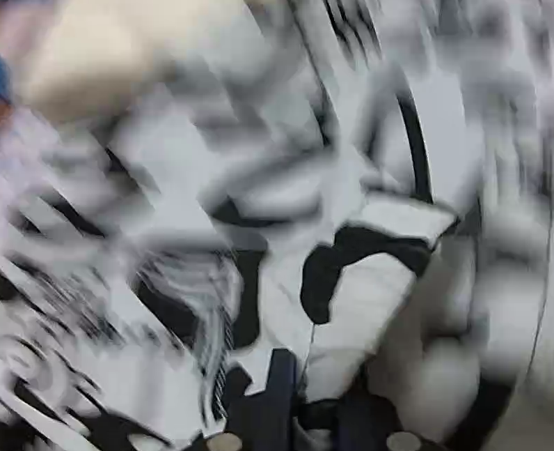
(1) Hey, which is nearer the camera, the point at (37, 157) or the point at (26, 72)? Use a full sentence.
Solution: Between the point at (37, 157) and the point at (26, 72), the one that comes first in depth is the point at (26, 72).
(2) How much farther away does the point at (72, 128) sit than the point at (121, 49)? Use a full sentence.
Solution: In this image, the point at (72, 128) is behind the point at (121, 49) by roughly 6.9 cm.
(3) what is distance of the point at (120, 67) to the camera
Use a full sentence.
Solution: The range from the camera to the point at (120, 67) is 32.5 cm.
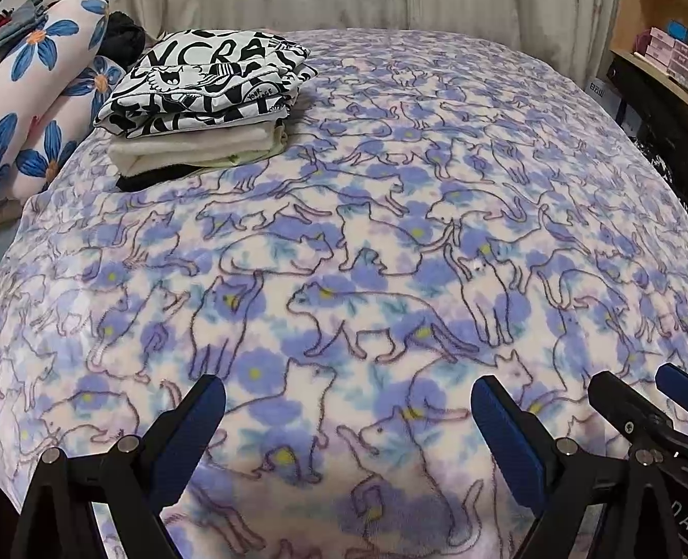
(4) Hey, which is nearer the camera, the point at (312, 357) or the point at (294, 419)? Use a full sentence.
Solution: Between the point at (312, 357) and the point at (294, 419), the one that comes first in depth is the point at (294, 419).
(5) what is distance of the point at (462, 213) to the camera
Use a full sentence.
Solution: The range from the camera to the point at (462, 213) is 35.5 cm.
